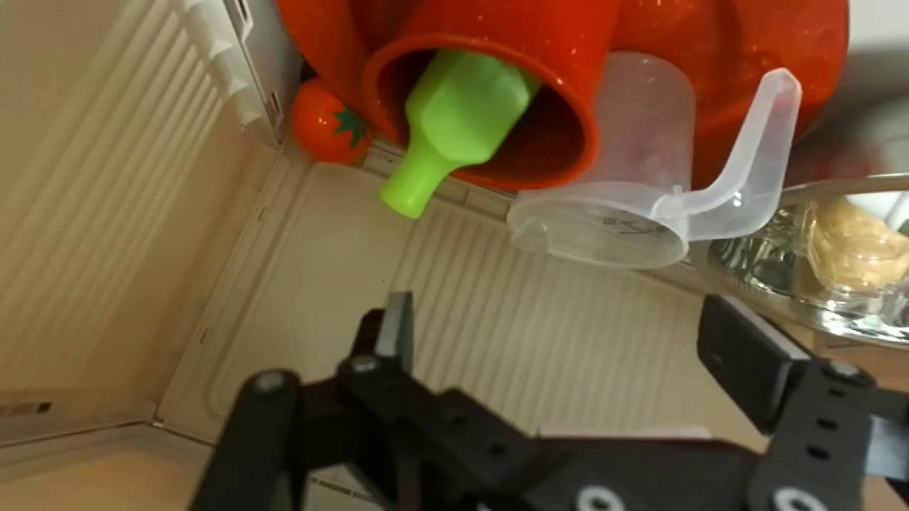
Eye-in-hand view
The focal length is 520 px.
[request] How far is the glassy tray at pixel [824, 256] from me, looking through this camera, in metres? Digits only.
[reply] 0.23
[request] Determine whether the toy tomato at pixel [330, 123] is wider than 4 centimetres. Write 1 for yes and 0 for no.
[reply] 1
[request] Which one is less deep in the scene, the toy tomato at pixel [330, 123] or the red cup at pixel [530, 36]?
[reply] red cup
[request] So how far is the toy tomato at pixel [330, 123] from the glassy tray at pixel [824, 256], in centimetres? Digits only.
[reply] 28
